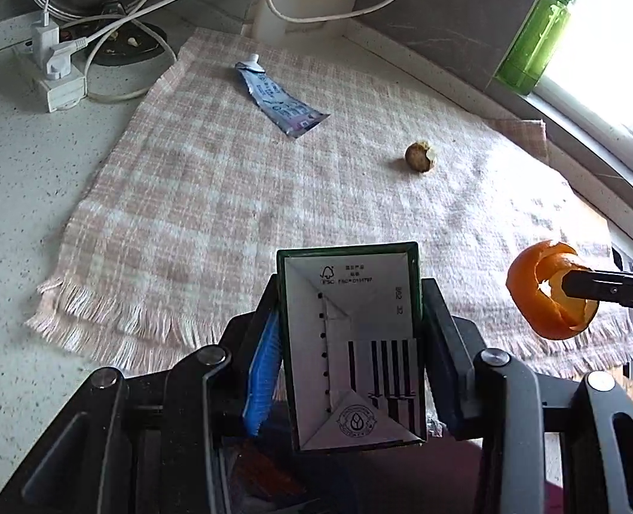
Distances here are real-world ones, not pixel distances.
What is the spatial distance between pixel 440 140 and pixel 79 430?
0.538 m

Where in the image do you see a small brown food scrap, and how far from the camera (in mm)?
(421, 157), 406 mm

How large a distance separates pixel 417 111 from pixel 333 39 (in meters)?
0.264

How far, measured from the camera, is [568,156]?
0.563m

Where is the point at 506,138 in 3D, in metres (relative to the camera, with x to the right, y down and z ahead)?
(0.340, -0.203, 0.571)

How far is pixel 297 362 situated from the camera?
0.299 feet

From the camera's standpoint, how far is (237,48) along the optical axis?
0.469 meters

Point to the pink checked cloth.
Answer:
(230,199)

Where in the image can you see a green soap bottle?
(541, 37)

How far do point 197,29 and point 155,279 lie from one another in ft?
1.391

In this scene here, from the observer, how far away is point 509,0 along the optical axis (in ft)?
1.531

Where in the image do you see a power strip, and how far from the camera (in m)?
(65, 92), 0.309 m

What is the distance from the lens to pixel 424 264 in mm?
321

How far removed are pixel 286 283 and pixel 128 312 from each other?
183 mm

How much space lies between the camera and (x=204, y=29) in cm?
46.8

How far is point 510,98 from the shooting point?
582 millimetres

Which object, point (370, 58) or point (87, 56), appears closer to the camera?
point (87, 56)

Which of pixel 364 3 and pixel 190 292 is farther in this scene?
pixel 364 3

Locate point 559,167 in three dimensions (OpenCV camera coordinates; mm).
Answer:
(464, -156, 580)

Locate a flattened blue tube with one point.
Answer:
(281, 103)

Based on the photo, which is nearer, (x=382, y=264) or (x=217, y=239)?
(x=382, y=264)

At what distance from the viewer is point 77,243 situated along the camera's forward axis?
0.232 metres
